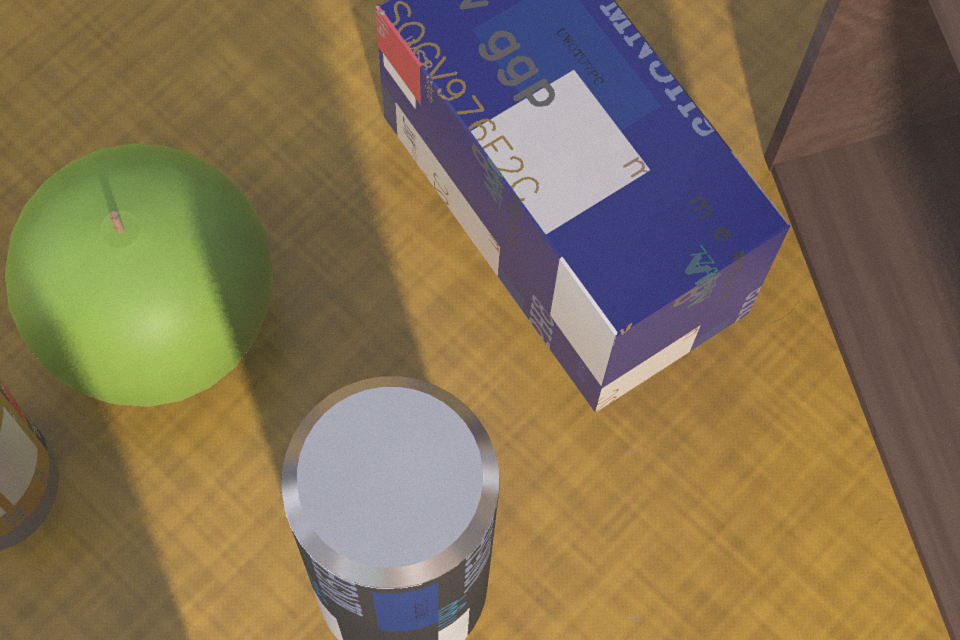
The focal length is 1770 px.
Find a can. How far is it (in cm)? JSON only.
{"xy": [394, 510], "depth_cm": 42.4}
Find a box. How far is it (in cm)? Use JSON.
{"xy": [579, 177], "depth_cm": 51.7}
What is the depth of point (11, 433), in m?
0.500
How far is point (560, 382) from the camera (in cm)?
57.6
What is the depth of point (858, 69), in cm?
54.3
